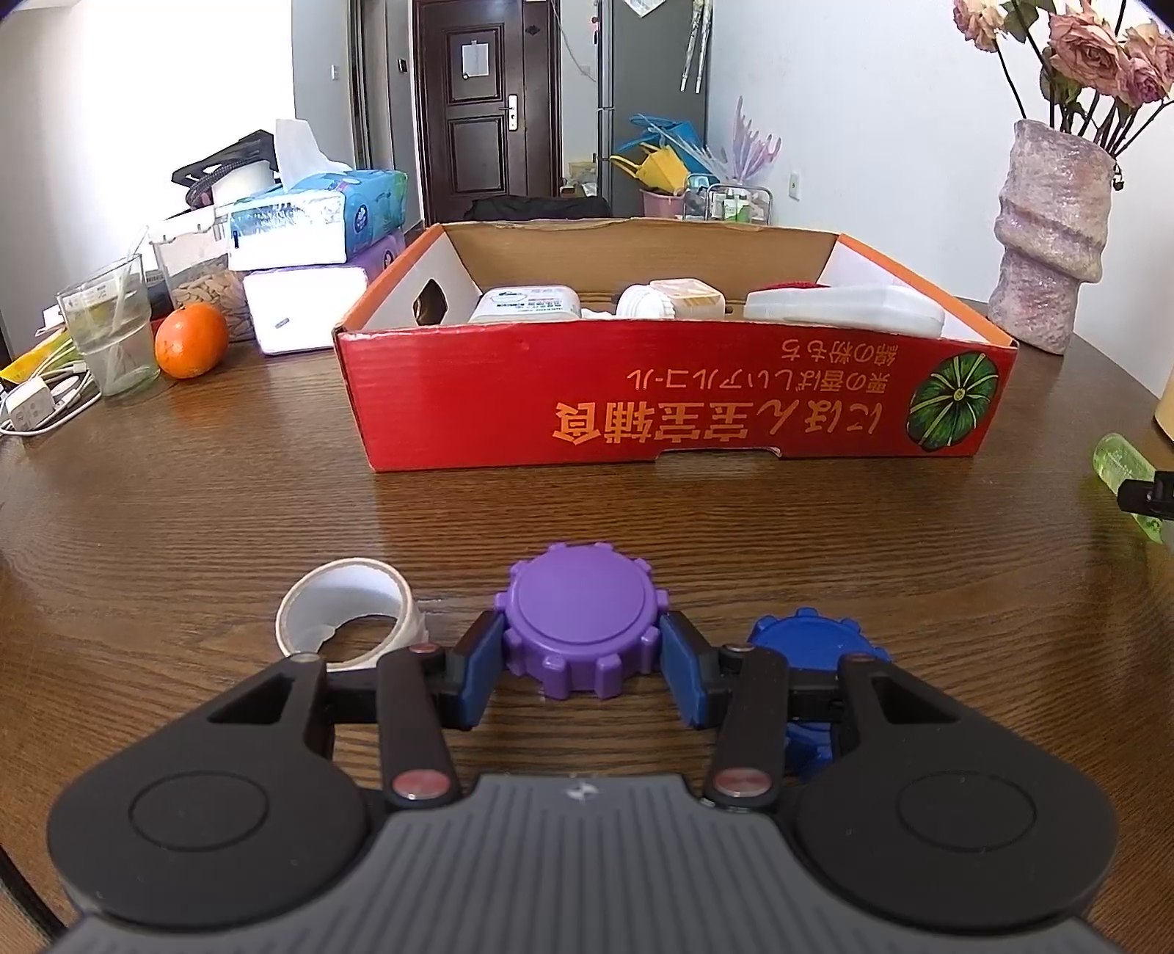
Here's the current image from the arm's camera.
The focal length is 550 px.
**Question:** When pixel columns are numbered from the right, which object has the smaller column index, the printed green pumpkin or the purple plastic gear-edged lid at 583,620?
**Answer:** the printed green pumpkin

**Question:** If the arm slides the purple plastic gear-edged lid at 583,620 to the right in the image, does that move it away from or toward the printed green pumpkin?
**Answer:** toward

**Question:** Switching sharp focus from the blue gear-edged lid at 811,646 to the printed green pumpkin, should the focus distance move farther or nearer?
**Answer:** farther

